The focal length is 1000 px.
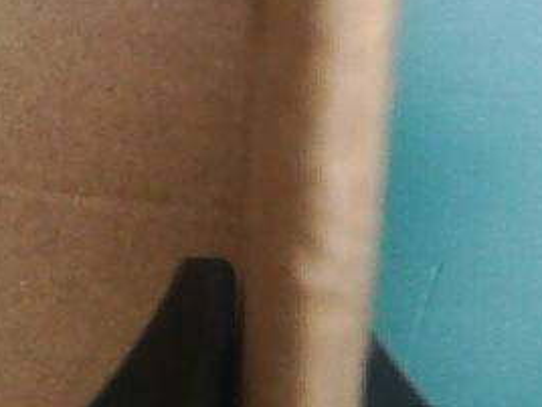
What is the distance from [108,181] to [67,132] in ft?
0.035

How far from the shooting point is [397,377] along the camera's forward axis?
9.6 cm

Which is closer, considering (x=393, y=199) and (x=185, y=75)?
(x=185, y=75)

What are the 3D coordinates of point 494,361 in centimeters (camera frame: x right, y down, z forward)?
(4.4, 3.1, 20.8)

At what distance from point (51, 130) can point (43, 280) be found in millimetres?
26

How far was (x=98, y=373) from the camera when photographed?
0.176 m

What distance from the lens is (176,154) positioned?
0.544 feet

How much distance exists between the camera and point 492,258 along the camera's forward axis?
20.3 centimetres

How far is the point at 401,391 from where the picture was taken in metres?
0.093

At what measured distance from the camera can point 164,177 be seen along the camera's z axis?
6.57 inches

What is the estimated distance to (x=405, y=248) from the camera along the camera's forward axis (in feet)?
0.668

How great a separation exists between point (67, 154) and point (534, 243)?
95 millimetres

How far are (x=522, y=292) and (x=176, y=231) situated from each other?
7.6 cm

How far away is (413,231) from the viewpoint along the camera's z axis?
203 mm

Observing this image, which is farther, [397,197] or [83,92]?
[397,197]

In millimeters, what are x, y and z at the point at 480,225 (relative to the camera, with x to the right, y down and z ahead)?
(41, 4, 202)

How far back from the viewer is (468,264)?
0.204m

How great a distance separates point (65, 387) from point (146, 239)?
3.0 cm

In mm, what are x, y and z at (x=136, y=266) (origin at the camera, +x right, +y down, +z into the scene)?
(-23, 10, 171)
